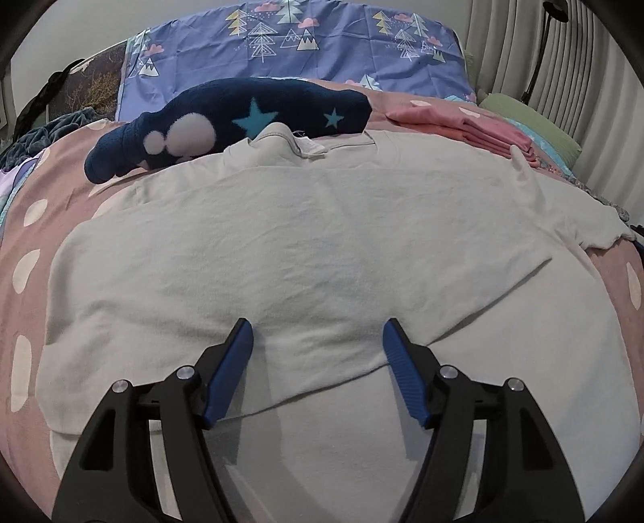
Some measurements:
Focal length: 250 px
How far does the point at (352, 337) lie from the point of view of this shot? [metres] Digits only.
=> 0.110
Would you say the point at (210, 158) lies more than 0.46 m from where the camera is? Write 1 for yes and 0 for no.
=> 0
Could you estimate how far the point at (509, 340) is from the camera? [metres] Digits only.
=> 0.106
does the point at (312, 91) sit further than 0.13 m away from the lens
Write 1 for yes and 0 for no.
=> 1
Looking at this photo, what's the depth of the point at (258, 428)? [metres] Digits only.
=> 0.081
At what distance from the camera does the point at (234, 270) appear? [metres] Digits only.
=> 0.129
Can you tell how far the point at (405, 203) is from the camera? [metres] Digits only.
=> 0.173
